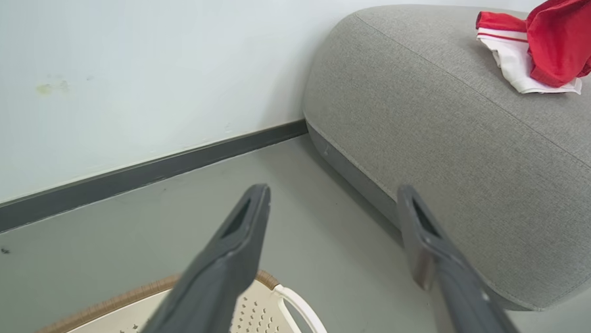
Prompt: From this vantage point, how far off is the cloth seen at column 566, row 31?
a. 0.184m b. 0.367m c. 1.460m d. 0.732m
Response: b

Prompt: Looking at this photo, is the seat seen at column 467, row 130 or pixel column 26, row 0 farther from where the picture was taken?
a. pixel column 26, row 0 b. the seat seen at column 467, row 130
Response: b

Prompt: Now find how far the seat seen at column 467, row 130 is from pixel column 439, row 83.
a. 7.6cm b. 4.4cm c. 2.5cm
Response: a

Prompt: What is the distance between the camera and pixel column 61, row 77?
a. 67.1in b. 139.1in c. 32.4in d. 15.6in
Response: d

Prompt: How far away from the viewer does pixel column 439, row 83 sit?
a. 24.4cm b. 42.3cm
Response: b

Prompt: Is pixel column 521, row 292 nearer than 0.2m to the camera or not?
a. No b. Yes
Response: a

